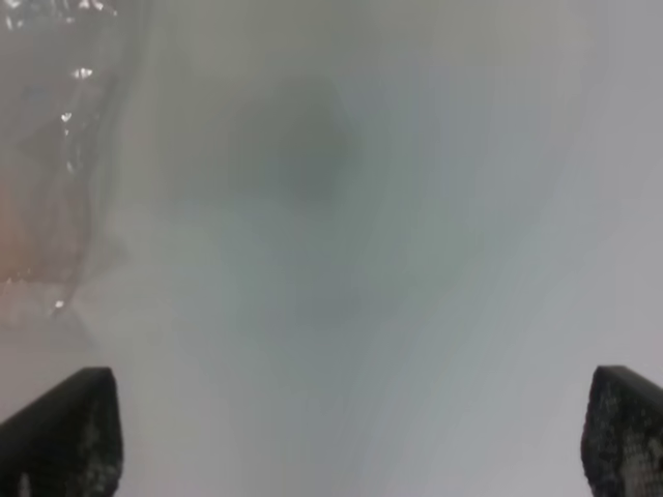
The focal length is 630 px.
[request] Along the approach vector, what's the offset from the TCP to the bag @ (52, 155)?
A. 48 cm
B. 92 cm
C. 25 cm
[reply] C.
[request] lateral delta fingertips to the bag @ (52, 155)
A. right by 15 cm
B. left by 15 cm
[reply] B.
